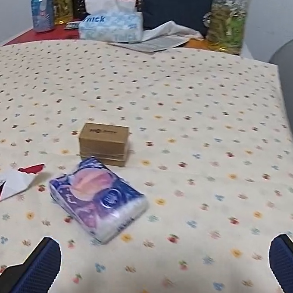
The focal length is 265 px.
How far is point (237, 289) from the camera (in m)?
0.176
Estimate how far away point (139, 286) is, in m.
0.174
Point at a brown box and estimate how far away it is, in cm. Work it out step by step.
Location: (104, 142)
Endpoints: (78, 141), (129, 147)
Span in the image = sqrt((129 - 78)**2 + (147 - 141)**2) = 51 px
Real span ~ 4.9 cm
Distance = focal length * real span / span in the image = 265 * 4.9 / 51 = 25.5 cm
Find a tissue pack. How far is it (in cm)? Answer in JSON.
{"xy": [99, 198], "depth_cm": 20.4}
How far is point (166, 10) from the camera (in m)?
0.570
